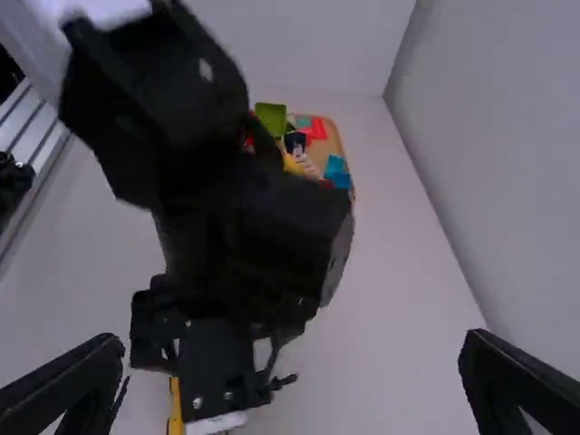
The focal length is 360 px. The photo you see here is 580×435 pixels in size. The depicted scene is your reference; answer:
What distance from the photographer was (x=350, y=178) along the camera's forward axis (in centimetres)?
65.3

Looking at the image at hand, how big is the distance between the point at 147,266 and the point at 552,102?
586 mm

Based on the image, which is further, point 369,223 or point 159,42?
point 369,223

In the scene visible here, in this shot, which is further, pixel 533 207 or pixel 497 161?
pixel 497 161

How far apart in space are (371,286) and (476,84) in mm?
392

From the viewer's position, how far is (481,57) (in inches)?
23.22

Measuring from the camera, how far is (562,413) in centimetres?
6.1

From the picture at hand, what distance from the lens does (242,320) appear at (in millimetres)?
259

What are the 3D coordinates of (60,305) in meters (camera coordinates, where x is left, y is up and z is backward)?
(0.290, -0.106, -0.443)

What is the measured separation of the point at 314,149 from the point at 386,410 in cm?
49.2

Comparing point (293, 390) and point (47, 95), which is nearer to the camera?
point (47, 95)

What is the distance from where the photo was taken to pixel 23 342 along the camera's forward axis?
1.343 feet

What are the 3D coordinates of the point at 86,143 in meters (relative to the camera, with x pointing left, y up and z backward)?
(0.101, 0.039, -0.175)

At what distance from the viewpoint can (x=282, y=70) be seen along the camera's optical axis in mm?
855

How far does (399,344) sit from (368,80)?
0.671 metres

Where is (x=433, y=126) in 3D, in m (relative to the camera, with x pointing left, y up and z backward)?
(-0.290, 0.194, -0.721)

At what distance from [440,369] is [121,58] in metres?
0.492

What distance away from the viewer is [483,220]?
0.571 m

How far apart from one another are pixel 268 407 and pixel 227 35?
0.739 metres

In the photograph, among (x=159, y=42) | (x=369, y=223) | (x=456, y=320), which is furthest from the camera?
(x=369, y=223)

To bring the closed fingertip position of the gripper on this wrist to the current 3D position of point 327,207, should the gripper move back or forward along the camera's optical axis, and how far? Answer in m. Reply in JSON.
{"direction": "forward", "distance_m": 0.086}

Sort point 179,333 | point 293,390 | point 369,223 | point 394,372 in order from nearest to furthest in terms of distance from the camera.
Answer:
1. point 179,333
2. point 293,390
3. point 394,372
4. point 369,223

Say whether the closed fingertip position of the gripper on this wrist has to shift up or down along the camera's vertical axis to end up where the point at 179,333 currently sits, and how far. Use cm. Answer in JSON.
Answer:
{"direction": "down", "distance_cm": 4.6}

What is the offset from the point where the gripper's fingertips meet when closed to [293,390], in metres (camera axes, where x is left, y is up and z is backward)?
(-0.002, -0.165, -0.324)

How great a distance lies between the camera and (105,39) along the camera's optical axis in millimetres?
147

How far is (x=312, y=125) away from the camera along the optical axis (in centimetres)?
76.9

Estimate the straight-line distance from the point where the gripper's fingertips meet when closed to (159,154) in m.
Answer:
0.106
